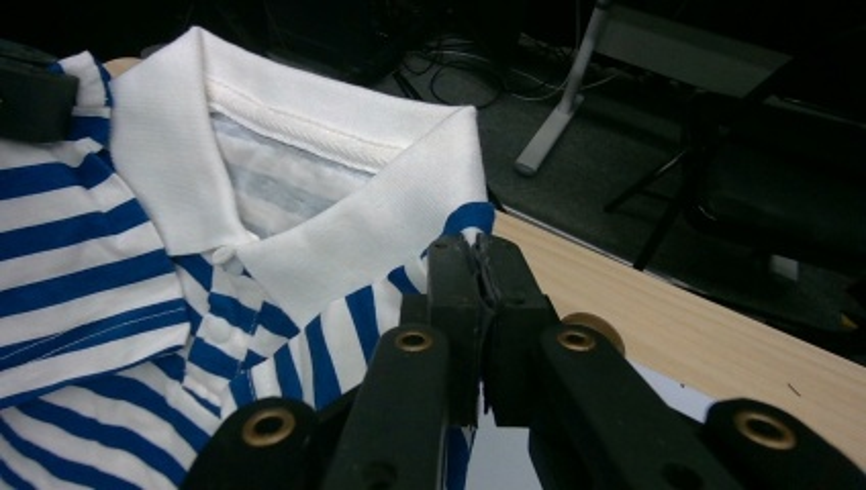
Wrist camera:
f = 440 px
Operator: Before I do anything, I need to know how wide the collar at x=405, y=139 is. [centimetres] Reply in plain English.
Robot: The collar at x=405, y=139 is approximately 6.8 centimetres in width.
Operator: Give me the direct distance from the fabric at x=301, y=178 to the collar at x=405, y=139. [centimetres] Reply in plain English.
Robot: The straight-line distance between the fabric at x=301, y=178 and the collar at x=405, y=139 is 3.6 centimetres.
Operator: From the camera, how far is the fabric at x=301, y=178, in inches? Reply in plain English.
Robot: Looking through the camera, the fabric at x=301, y=178 is about 5.6 inches away.
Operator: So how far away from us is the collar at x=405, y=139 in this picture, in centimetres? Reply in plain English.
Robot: From where the picture was taken, the collar at x=405, y=139 is about 13.5 centimetres away.
